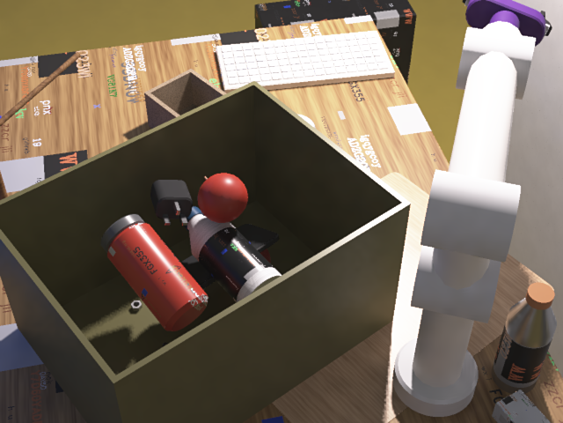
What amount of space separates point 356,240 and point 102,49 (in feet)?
2.681

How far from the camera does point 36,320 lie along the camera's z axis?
104.4 cm

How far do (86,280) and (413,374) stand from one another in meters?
0.453

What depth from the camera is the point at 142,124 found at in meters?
1.482

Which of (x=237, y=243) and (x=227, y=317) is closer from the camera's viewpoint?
(x=227, y=317)

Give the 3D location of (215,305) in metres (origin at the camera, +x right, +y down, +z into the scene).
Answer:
(-0.090, 0.127, 1.208)

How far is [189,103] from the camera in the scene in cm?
151.0

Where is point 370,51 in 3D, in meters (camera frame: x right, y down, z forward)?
(0.160, -0.287, 1.603)

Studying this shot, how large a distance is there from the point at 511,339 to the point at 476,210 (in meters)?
0.260

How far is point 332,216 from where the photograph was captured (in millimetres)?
1188

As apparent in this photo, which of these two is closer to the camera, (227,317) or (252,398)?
(227,317)

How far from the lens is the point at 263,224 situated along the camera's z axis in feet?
4.318

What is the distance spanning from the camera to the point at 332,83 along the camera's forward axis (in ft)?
5.120

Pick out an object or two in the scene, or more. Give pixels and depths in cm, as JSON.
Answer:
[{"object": "bottle", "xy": [525, 340], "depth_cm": 104.0}]

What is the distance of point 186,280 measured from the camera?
1055mm

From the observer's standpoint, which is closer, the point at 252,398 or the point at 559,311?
the point at 252,398

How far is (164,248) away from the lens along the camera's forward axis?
1.075m

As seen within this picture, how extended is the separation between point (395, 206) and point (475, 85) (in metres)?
0.171
